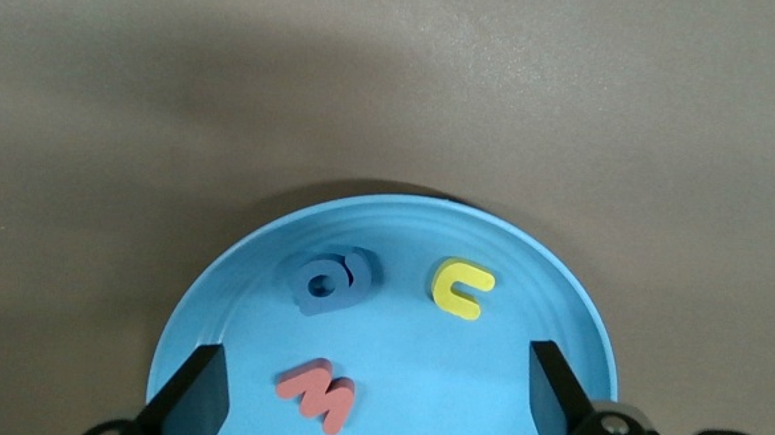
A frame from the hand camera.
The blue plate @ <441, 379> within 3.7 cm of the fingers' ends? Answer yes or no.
No.
